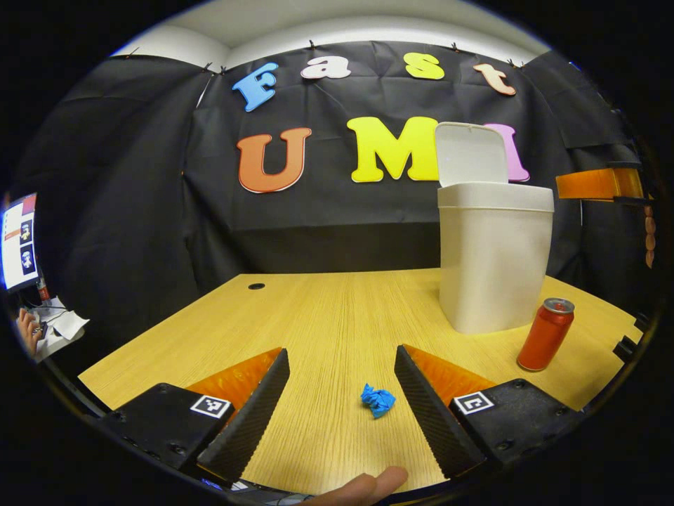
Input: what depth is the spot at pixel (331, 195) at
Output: ~713 mm.
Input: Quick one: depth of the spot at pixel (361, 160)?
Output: ~702 mm.
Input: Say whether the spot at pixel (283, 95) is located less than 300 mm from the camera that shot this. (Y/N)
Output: N.
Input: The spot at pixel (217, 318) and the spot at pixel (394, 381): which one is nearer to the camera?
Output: The spot at pixel (394, 381).
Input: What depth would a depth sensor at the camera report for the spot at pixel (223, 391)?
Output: ~80 mm.
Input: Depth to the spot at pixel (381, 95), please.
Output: ~664 mm.
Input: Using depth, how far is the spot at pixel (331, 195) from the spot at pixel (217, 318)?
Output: ~535 mm.
